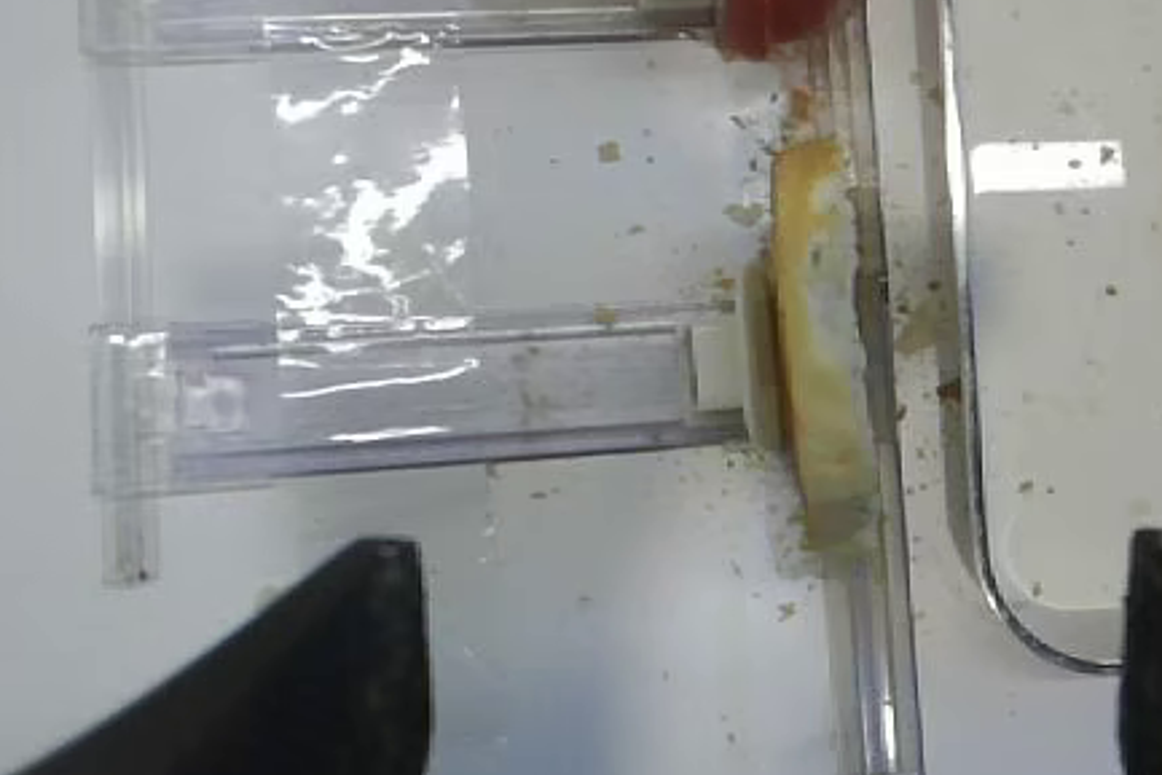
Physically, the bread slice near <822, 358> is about 3 in in length.
